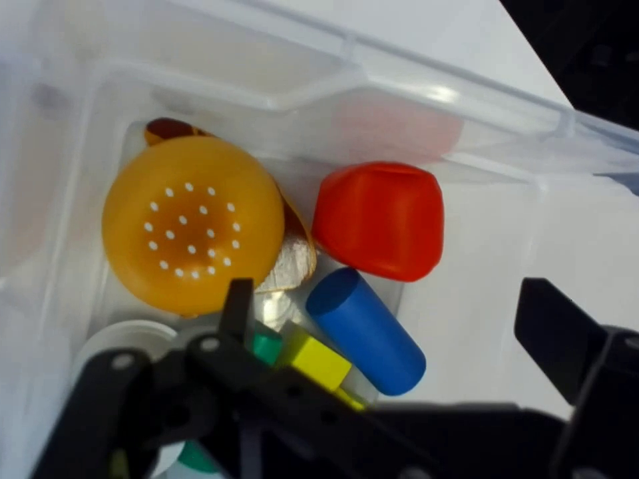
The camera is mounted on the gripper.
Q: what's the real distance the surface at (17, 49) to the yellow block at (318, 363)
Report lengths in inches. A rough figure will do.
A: 7 in.
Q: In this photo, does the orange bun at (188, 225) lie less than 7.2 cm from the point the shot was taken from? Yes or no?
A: No.
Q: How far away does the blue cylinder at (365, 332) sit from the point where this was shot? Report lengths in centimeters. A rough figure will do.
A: 22 cm.
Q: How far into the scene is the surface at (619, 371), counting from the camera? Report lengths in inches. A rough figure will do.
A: 4 in.
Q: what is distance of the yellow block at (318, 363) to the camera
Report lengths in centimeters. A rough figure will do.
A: 22 cm.
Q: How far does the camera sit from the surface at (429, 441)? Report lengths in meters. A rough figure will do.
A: 0.09 m.
